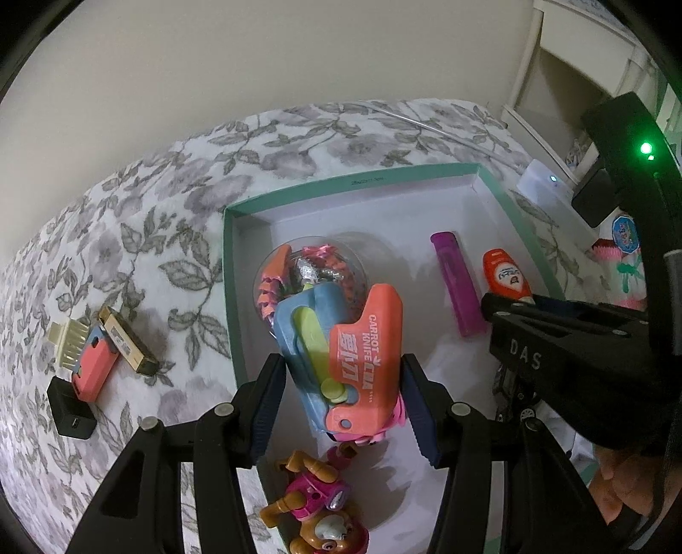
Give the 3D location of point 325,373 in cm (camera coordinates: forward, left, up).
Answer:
(11.1, 0.6, -3.5)

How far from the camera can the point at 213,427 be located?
6.5 centimetres

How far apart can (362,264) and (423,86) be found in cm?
33.4

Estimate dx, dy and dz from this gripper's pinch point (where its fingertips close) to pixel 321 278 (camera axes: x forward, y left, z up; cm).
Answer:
(2.8, 1.1, 4.3)

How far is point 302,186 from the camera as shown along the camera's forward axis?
7.30 inches

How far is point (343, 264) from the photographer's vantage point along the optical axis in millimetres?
163

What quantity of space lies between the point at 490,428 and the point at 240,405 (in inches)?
3.33

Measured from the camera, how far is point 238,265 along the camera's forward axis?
17.7 centimetres

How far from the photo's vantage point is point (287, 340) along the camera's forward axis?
0.115 meters

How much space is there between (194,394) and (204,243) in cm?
12.3

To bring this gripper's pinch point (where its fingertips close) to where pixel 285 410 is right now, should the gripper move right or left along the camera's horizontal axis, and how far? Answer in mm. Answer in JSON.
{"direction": "left", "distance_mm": 33}

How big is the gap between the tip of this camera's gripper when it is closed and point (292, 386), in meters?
0.045

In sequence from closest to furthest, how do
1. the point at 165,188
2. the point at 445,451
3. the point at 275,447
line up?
1. the point at 445,451
2. the point at 275,447
3. the point at 165,188

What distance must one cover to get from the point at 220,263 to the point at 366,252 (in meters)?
0.114

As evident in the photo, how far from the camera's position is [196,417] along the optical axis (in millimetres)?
147

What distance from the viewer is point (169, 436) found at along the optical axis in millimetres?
63

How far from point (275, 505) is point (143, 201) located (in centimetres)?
32.3

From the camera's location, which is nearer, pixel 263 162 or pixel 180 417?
pixel 180 417

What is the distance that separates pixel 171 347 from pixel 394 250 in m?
0.185

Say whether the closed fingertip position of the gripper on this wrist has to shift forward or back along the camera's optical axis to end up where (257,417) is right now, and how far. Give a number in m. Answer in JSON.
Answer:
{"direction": "back", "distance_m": 0.056}

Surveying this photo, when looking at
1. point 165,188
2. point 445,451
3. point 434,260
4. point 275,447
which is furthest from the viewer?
point 165,188

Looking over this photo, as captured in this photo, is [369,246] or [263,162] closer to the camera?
[369,246]

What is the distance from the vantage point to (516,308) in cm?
11.7

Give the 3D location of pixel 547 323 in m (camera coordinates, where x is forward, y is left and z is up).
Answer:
(0.087, -0.090, -0.013)

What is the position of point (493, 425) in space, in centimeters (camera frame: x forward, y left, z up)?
(6.8, -5.1, -4.4)

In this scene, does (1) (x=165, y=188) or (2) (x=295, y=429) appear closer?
(2) (x=295, y=429)

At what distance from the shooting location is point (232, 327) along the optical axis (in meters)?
0.144
